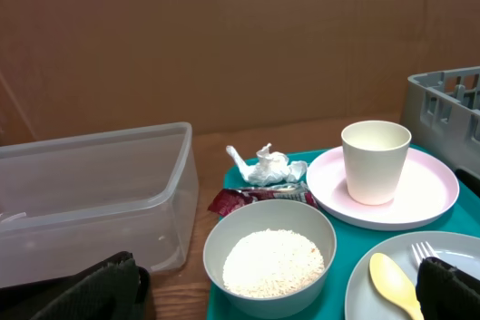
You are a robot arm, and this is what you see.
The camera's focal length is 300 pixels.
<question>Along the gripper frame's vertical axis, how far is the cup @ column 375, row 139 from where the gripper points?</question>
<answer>down 0.059 m</answer>
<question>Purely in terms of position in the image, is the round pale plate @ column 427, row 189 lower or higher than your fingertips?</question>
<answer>higher</answer>
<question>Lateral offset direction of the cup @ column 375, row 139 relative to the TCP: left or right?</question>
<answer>right</answer>
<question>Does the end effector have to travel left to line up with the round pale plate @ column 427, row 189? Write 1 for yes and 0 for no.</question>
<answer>0</answer>
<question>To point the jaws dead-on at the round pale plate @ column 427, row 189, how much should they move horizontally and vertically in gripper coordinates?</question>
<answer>right 0.190 m, down 0.121 m</answer>
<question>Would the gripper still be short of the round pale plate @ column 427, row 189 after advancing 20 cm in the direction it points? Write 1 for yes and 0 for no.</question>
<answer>1</answer>
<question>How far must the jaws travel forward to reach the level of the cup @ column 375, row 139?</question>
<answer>~0.267 m</answer>
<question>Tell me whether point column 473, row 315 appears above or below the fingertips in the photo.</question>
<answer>below</answer>
